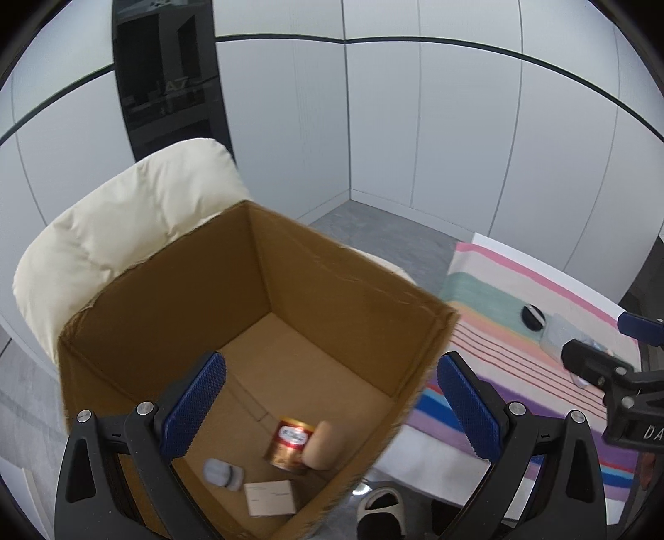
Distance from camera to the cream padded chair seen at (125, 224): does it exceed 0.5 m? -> No
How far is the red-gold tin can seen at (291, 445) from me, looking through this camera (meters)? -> Approximately 0.237 m
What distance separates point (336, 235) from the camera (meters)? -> Approximately 1.341 m
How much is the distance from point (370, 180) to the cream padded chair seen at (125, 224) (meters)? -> Approximately 1.355 m
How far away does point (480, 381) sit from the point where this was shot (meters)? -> Approximately 0.078 m
